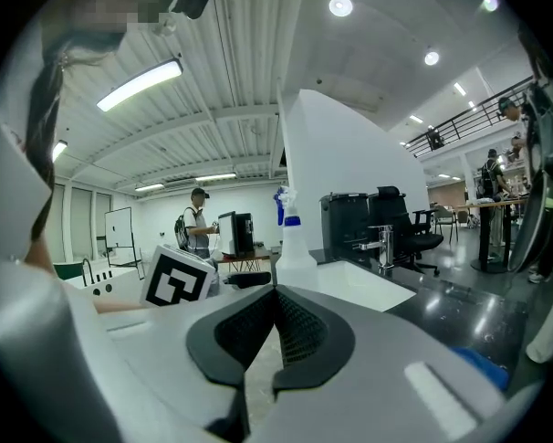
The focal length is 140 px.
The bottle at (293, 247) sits 24.2cm from the camera.
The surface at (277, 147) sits 262.8cm from the camera.
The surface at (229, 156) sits 309.4cm from the camera.
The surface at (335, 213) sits 148.3cm from the camera.
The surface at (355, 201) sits 143.7cm from the camera.
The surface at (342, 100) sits 436.4cm from the camera.
